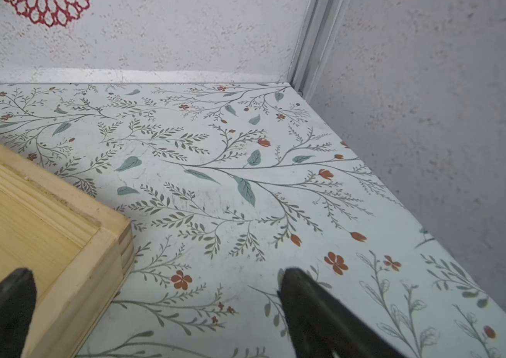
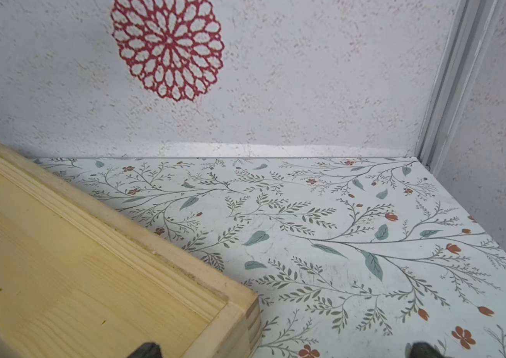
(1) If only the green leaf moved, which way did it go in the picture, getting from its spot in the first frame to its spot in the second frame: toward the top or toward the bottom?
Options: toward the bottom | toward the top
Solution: toward the bottom
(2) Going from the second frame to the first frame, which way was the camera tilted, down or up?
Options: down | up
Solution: down
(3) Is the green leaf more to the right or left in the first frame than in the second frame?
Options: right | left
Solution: left
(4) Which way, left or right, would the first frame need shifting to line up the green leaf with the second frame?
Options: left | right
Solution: right
